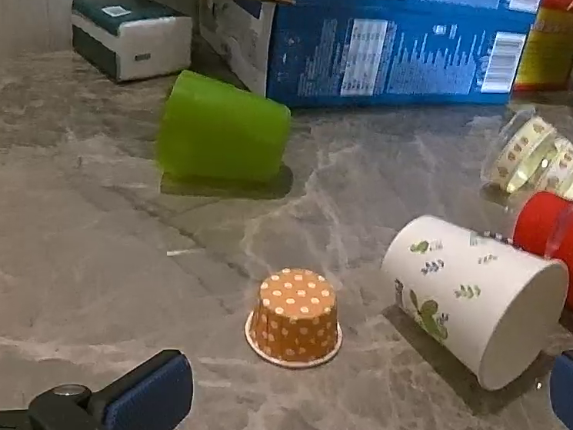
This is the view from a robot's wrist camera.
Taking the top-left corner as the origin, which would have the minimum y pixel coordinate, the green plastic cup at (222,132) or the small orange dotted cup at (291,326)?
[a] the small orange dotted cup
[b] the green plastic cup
b
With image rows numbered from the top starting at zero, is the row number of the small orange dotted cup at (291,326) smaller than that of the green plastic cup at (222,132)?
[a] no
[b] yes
a
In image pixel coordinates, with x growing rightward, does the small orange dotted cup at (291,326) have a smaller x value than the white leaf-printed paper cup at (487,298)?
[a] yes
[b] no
a
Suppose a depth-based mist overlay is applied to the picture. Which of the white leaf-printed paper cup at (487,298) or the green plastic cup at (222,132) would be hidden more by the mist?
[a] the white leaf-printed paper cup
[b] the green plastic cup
b
